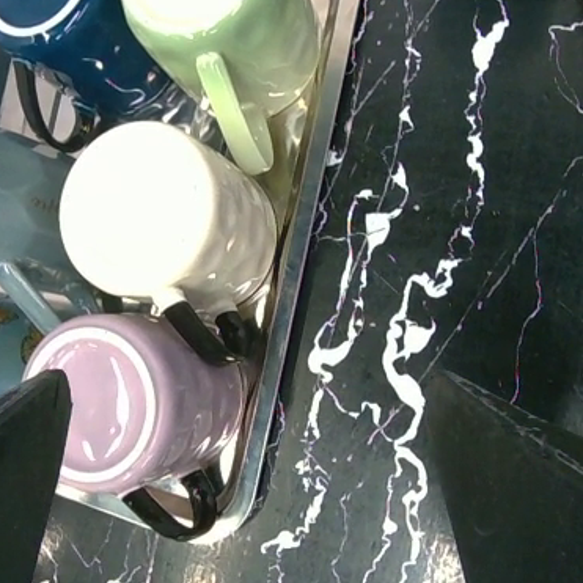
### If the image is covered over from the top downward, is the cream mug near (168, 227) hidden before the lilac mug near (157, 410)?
Yes

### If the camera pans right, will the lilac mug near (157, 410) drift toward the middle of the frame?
No

